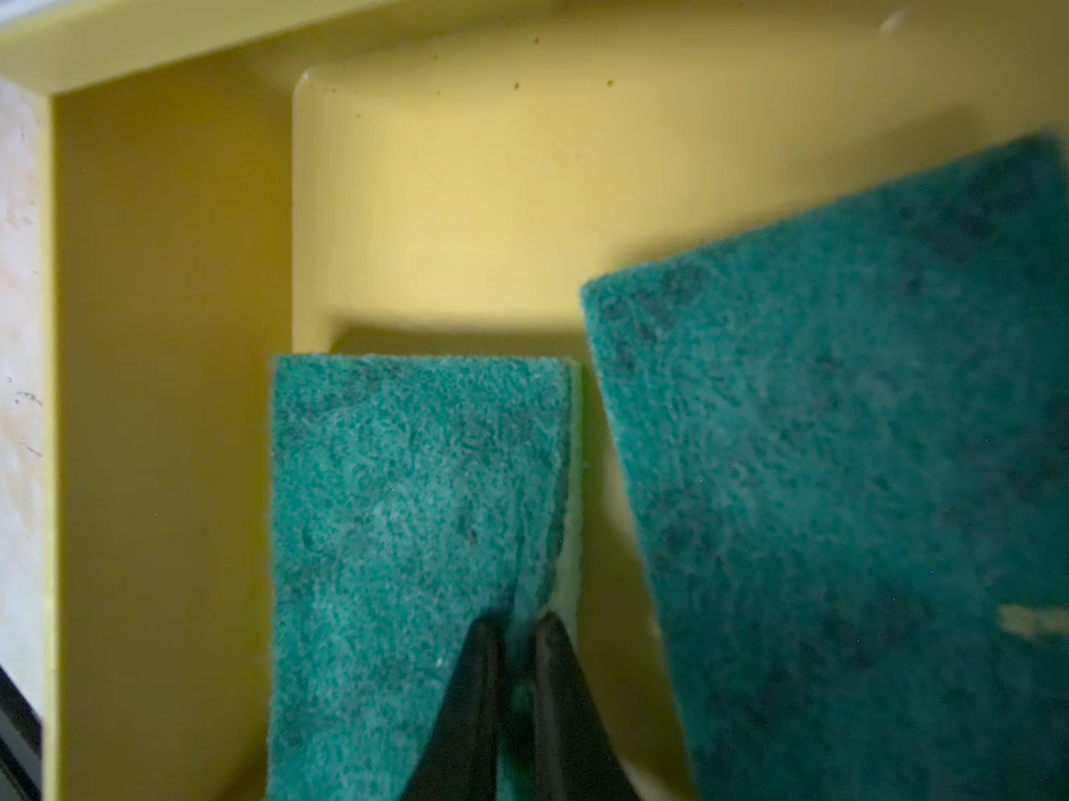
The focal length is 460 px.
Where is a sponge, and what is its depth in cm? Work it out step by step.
Location: (426, 452)
Endpoints: (274, 579), (577, 584)
Size in the image = sqrt((577 - 274)**2 + (584 - 579)**2) = 303 px
Physical size ~ 6.8 cm
Depth = focal length * physical size / size in the image = 460 * 6.8 / 303 = 10.3 cm
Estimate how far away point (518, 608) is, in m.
0.088
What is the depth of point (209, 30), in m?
0.069
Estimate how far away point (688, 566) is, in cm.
7.8
